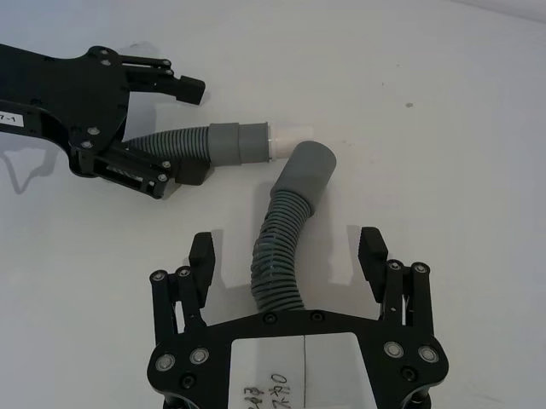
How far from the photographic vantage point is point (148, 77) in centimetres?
21.5

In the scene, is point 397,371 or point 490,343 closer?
point 397,371

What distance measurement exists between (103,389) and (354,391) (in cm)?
13.7

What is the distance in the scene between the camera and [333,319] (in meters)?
0.116

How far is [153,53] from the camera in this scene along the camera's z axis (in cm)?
28.7

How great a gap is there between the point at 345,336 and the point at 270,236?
0.068m

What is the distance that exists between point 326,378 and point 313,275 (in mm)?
88

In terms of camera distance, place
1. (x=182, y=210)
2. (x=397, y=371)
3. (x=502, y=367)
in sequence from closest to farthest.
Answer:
1. (x=397, y=371)
2. (x=502, y=367)
3. (x=182, y=210)

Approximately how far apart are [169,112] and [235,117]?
0.174ft

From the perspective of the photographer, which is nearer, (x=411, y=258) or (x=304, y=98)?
(x=411, y=258)

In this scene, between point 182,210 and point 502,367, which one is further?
point 182,210

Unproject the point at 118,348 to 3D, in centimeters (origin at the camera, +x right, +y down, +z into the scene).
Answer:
(-8.2, 7.6, 17.5)

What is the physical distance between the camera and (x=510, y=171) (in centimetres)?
20.2

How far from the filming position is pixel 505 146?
21.2cm

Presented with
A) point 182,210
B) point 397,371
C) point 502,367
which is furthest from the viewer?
point 182,210

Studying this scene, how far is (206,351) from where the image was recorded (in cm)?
10.6

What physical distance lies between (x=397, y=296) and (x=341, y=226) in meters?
0.064

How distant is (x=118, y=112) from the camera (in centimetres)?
17.8

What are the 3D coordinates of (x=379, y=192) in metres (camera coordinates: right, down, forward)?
(0.063, -0.007, 0.203)

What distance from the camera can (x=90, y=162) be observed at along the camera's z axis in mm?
168

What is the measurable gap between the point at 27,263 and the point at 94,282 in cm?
4.8

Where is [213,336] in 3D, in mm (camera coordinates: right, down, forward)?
(-20, 44, 111)

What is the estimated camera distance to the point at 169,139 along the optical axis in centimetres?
20.1
